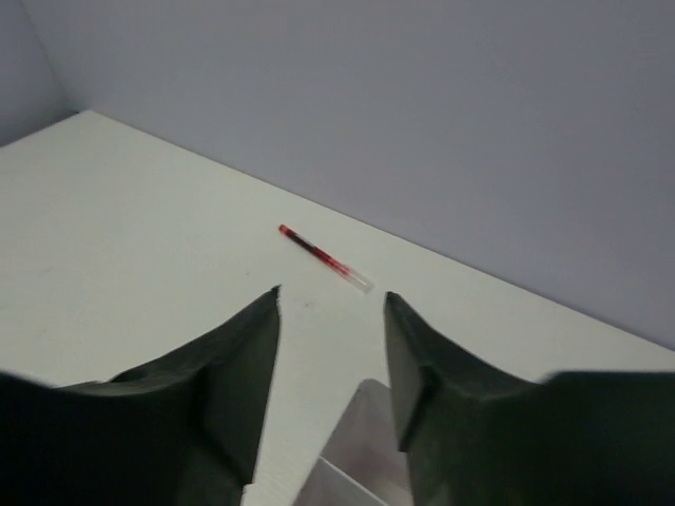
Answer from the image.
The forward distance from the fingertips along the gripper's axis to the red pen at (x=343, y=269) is 20.5 cm.
